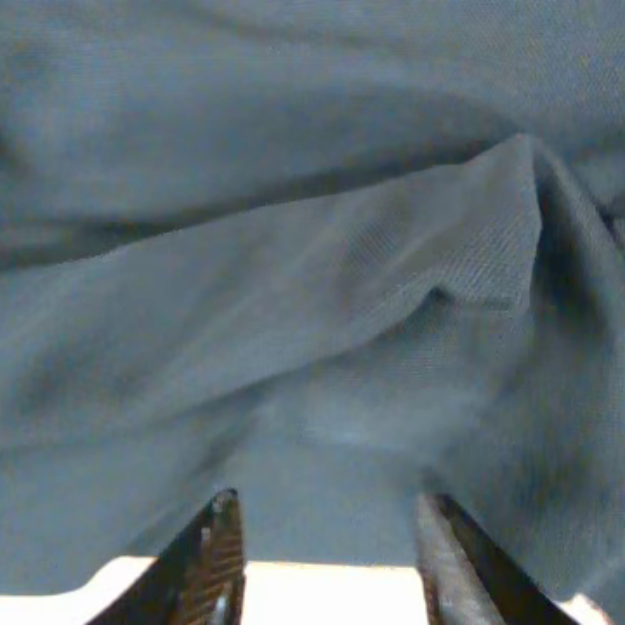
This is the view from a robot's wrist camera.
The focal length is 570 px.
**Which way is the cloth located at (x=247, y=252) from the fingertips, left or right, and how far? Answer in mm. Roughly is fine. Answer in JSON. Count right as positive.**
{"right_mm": -26}

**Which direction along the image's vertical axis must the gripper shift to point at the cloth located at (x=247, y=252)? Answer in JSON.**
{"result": "up"}

